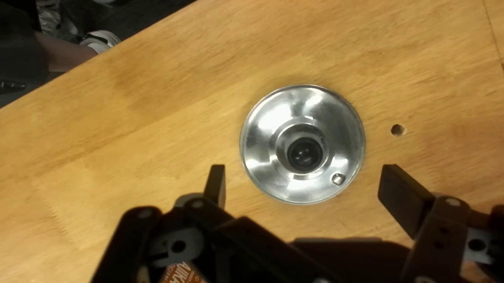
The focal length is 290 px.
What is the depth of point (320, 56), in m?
0.215
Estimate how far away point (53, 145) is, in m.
0.253
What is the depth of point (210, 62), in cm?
22.4
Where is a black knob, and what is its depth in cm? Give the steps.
Position in the image: (305, 148)
Opposite edges: (292, 167), (317, 142)
Apparent size = √((317 - 292)² + (167 - 142)²) = 35 px
Physical size ≈ 2.5 cm
Depth = focal length × physical size / apparent size = 290 × 2.5 / 35 = 20.7 cm
